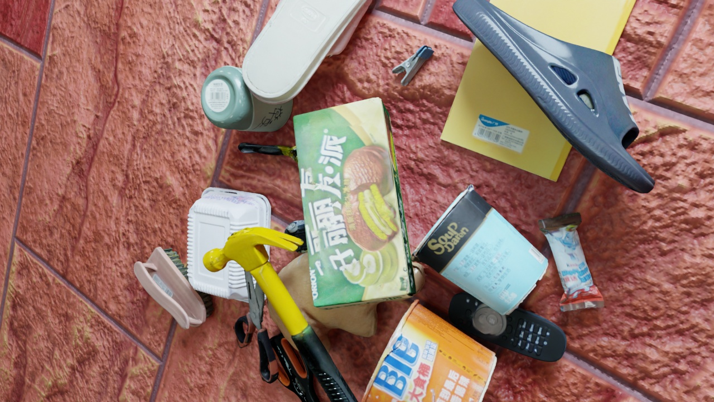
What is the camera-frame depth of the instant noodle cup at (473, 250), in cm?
57.0
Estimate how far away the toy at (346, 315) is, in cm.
67.9
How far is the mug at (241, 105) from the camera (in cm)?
69.5
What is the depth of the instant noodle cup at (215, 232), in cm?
78.1
